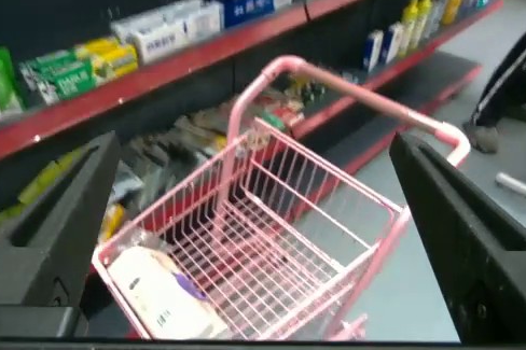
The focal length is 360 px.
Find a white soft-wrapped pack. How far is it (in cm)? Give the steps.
Location: (157, 285)
Edge pixels: (141, 320), (181, 286)
Apparent size = √((181 − 141)² + (320 − 286)²) = 52 px
Actual size ≈ 7.7 cm
Distance = focal length × actual size / apparent size = 360 × 7.7 / 52 = 53.3 cm
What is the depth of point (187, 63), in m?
0.77
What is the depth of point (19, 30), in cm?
82.6
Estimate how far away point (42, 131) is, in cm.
63.1
